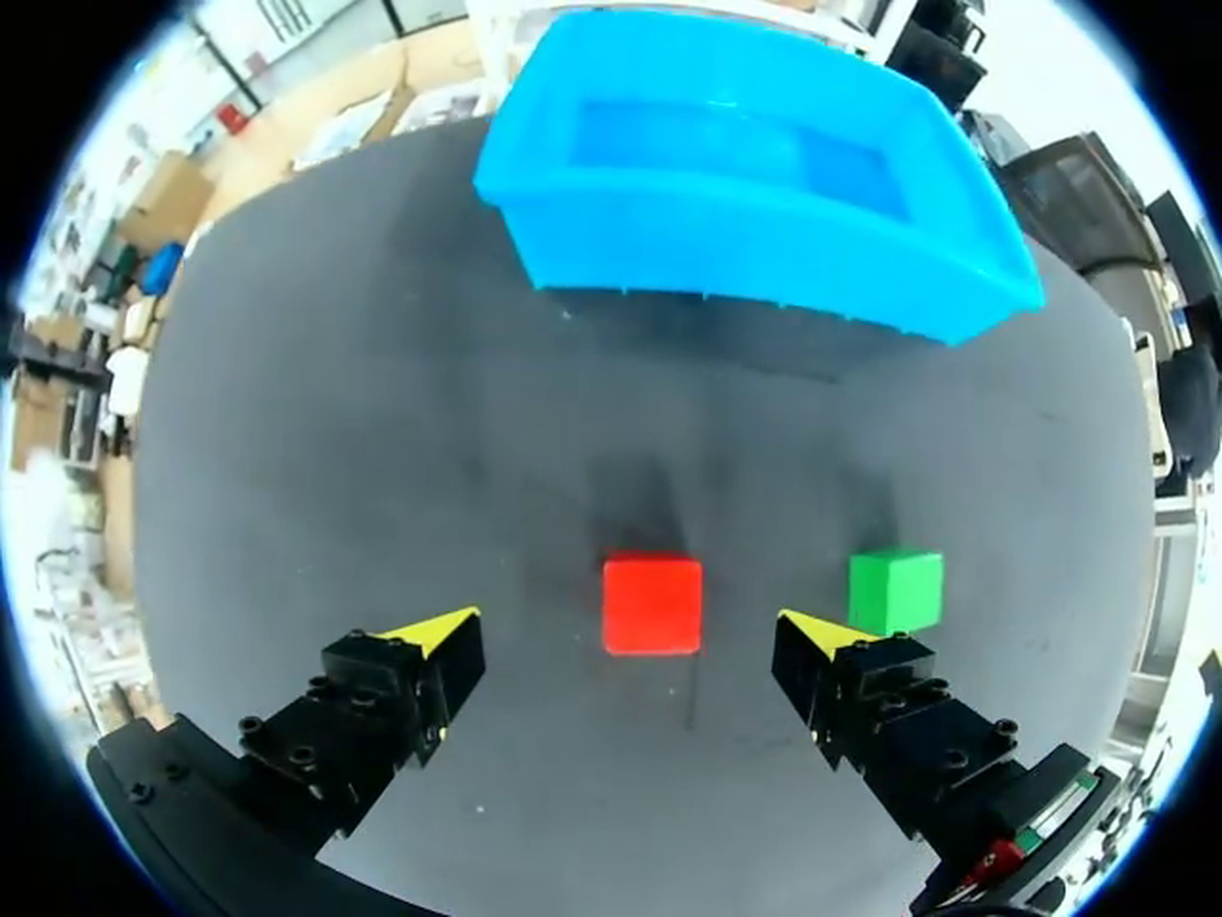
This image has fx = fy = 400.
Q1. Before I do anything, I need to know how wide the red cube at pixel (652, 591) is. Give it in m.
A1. 0.030 metres

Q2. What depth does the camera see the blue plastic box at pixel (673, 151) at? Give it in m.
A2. 0.168 metres

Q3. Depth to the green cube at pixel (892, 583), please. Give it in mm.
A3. 120 millimetres

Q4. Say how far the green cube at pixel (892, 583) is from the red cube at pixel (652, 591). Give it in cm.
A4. 8.9 centimetres

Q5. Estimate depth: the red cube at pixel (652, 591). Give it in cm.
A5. 11.7 centimetres

